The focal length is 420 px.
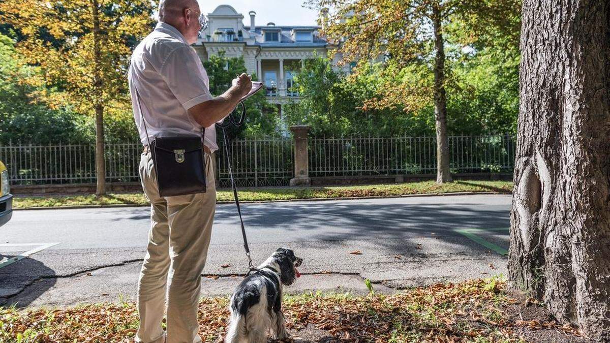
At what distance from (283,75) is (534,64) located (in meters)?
42.1

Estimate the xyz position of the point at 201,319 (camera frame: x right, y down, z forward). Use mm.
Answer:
(-789, 1128, 3242)

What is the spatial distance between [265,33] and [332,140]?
105ft

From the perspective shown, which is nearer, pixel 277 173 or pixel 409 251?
pixel 409 251

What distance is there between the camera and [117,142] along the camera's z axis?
17.2 meters

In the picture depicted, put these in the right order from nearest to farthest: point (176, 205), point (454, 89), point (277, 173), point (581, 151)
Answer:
point (176, 205), point (581, 151), point (454, 89), point (277, 173)

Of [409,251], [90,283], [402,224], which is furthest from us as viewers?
[402,224]

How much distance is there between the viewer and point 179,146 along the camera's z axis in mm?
2227

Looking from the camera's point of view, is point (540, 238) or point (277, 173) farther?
point (277, 173)

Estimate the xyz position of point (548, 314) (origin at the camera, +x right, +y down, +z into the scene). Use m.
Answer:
(1.67, 0.98, 2.91)

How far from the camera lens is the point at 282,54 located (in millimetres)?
43188

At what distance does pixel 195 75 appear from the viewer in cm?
217

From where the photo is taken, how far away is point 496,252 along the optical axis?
17.5 feet

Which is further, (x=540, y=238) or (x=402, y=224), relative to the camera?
(x=402, y=224)

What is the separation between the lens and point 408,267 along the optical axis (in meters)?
4.83

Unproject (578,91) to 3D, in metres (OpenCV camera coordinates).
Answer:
(1.77, -0.52, 2.75)

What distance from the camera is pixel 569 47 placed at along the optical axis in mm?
2785

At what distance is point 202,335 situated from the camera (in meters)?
2.96

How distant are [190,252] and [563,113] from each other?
100 inches

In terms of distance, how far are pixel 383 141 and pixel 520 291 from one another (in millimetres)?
14628

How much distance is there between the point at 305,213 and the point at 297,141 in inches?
307

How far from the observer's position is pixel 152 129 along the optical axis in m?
2.31

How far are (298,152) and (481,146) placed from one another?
25.3 feet
